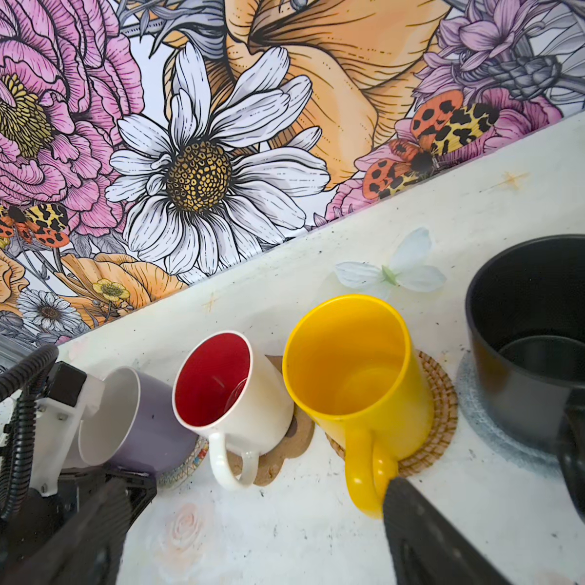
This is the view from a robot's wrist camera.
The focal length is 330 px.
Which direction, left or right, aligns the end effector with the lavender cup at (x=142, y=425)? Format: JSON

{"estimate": "left"}

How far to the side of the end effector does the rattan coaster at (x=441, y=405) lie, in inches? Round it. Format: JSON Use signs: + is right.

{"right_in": 6}

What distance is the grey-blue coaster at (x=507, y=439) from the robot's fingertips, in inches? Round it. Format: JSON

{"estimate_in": 8}

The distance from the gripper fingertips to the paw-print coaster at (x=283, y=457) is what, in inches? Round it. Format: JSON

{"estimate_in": 8}

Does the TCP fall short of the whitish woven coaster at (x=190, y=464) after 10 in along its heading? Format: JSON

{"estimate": false}

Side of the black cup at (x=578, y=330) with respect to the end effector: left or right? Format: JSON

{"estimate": "right"}

